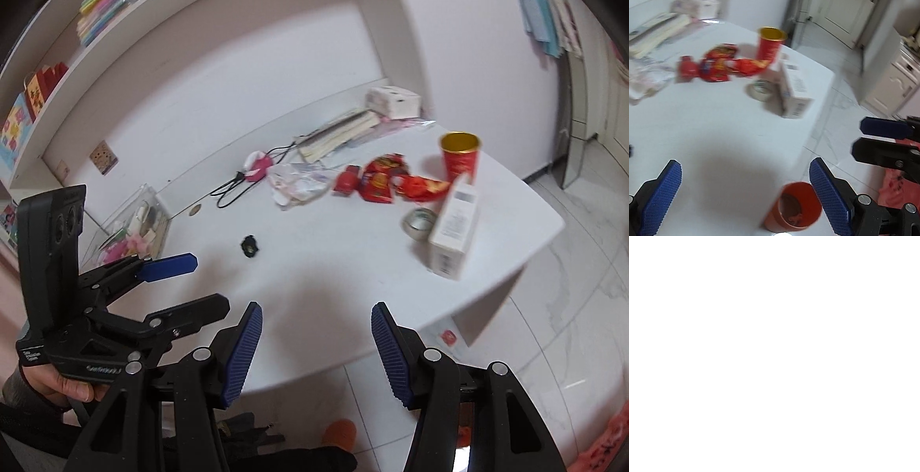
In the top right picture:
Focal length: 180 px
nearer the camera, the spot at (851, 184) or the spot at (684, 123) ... spot at (684, 123)
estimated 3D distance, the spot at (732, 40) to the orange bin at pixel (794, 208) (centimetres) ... 88.3
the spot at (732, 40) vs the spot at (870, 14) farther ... spot at (870, 14)
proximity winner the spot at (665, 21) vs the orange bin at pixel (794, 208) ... spot at (665, 21)
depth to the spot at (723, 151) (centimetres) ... 28.9
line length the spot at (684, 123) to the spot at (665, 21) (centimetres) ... 33.8
